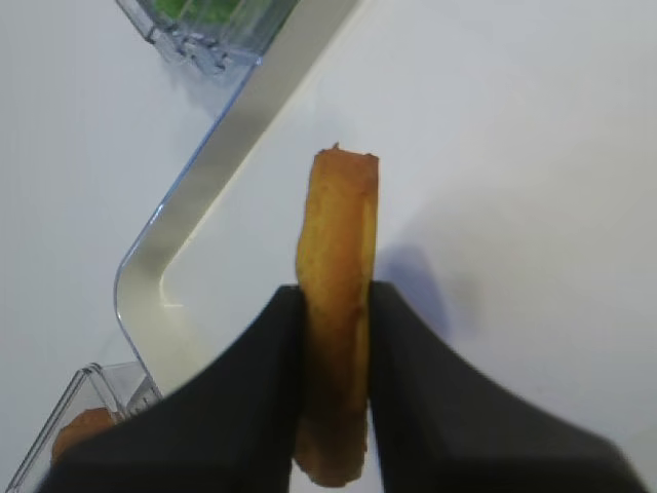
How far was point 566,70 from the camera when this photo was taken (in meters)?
0.194

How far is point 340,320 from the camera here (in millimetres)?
114

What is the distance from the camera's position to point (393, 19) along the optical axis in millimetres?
232

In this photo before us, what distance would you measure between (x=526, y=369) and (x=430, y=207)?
76 millimetres

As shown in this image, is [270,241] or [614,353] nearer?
[614,353]

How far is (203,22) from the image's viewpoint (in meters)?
0.215

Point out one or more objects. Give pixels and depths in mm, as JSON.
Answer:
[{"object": "white tray", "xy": [196, 195], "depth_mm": 281}]

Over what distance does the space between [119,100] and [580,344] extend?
307mm

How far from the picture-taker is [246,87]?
9.85 inches

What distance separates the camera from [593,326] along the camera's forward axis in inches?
7.44

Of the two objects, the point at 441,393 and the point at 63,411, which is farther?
the point at 63,411

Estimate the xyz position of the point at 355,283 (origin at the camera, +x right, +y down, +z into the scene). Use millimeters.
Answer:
(6, 14, 117)

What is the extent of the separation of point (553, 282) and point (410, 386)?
14.4 cm

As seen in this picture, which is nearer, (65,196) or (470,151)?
(470,151)

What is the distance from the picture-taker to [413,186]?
226mm

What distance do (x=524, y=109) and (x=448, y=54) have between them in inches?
1.62

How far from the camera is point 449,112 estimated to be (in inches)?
8.57

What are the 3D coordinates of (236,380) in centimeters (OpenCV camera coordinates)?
(-1.4, 2.4, 7.5)
